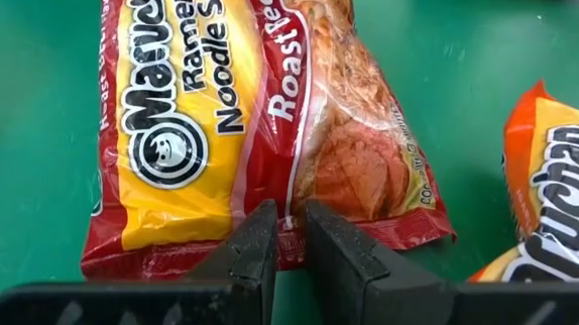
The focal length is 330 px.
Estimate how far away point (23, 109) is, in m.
0.123
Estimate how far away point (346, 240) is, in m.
0.075
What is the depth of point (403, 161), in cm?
10.3
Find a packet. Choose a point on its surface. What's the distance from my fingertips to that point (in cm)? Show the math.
Where the fingertips would meet: pixel (291, 213), depth ≈ 11.0 cm
Packet: pixel (252, 117), depth ≈ 9.2 cm
Ahead = object depth − fingertip depth = 9.2 − 11.0 = -1.8 cm
Right of the fingertips ≈ -1.2 cm
Down from the fingertips ≈ -3.0 cm
Distance = √(ahead² + right² + down²) = √((-1.8)² + (-1.2)² + (-3.0)²) = 3.7 cm
